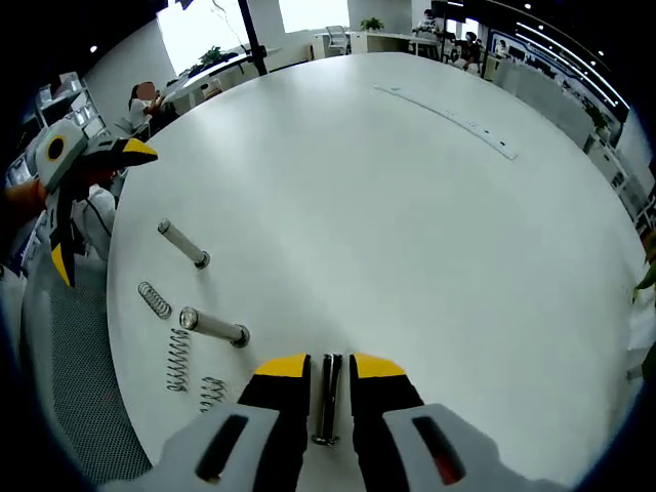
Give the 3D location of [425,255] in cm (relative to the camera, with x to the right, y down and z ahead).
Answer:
(7.2, 0.1, 15.5)

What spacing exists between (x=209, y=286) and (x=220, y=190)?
120mm

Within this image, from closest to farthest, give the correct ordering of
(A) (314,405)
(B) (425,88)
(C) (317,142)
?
(A) (314,405), (C) (317,142), (B) (425,88)

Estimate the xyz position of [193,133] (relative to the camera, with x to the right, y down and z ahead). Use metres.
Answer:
(-0.295, -0.256, 0.336)

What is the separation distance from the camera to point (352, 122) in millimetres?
261

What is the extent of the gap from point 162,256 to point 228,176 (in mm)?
123

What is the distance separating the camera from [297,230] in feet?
0.584

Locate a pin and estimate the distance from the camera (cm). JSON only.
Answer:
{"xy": [328, 403], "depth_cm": 10.8}

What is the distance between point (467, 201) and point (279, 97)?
40.4 cm

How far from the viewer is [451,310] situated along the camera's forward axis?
0.133 m

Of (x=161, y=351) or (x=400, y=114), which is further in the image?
(x=400, y=114)

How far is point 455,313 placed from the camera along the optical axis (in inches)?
5.16

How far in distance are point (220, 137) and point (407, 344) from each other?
0.387m

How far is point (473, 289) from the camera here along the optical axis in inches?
5.40

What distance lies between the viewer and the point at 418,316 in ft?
0.440

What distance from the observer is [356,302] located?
144 mm

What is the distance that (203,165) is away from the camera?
0.837ft

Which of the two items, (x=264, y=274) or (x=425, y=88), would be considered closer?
(x=264, y=274)
